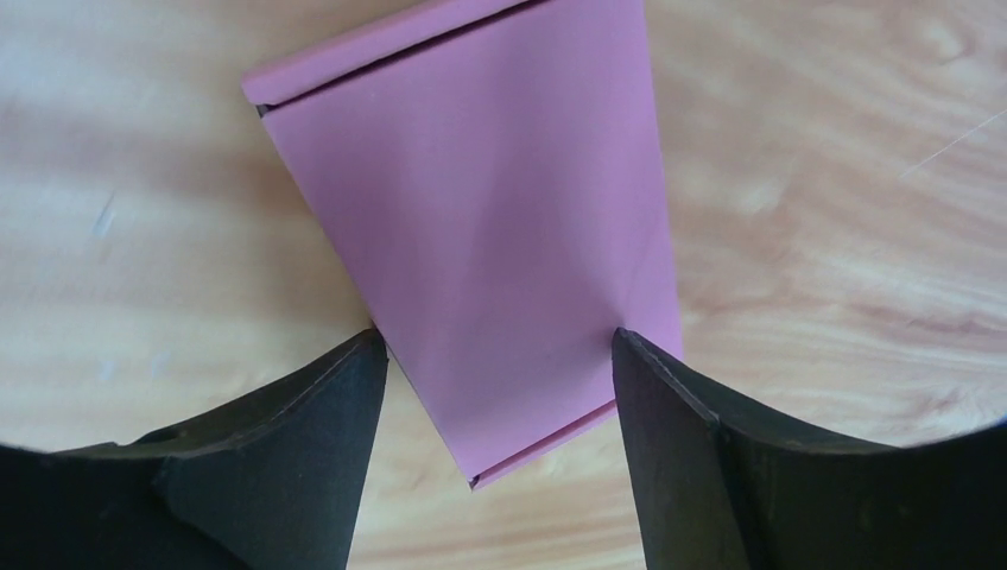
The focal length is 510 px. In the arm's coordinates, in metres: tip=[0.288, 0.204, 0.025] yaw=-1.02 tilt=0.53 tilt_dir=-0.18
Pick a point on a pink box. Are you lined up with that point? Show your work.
Pink box: at (460, 121)
Going straight down, the gripper lands at: (478, 343)
Gap right in the image ≈ -0.004 m
Gap up in the image ≈ 0.065 m
Image right, in the arm's axes = (cos(yaw), sin(yaw)) = (cos(-1.02), sin(-1.02)) = (0.523, -0.852)
Image up, in the arm's axes = (-sin(yaw), cos(yaw)) = (0.852, 0.523)
Move = gap right · image right + gap up · image up = -0.004 · (0.523, -0.852) + 0.065 · (0.852, 0.523) = (0.053, 0.037) m
Goal = tip + move = (0.288, 0.204) + (0.053, 0.037) = (0.341, 0.241) m
Distance to move = √(0.053² + 0.037²) = 0.065 m
Lined up (within 0.02 m)? 0.065 ≥ 0.02, so no
